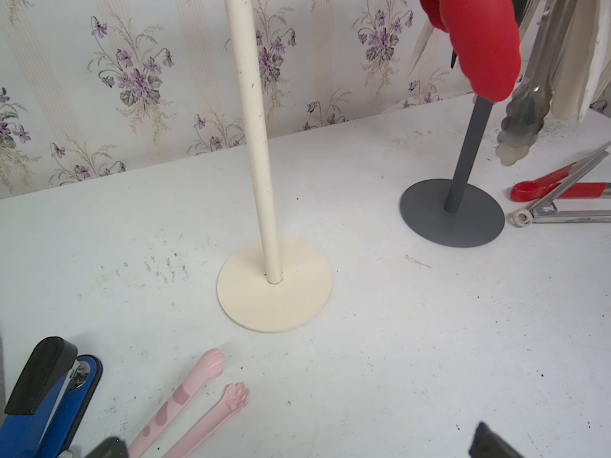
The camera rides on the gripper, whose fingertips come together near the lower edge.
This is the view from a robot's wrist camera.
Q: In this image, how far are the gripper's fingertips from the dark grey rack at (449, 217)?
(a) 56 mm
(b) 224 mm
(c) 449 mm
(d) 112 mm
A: (c)
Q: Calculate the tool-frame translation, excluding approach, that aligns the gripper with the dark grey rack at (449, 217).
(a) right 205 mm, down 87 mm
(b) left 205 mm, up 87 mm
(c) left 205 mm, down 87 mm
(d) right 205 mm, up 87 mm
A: (a)
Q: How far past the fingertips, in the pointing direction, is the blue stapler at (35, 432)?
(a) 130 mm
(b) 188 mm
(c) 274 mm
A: (a)
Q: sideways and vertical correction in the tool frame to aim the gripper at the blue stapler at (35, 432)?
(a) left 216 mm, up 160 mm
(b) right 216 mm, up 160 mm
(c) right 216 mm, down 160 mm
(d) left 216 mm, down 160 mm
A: (d)
